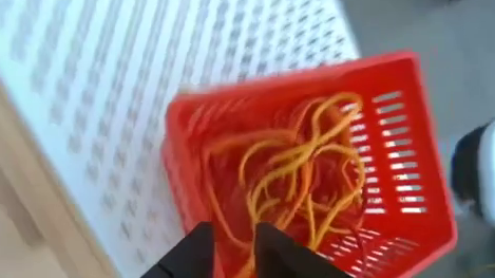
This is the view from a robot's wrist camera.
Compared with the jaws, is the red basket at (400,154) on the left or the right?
right
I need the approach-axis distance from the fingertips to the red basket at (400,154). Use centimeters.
9.7
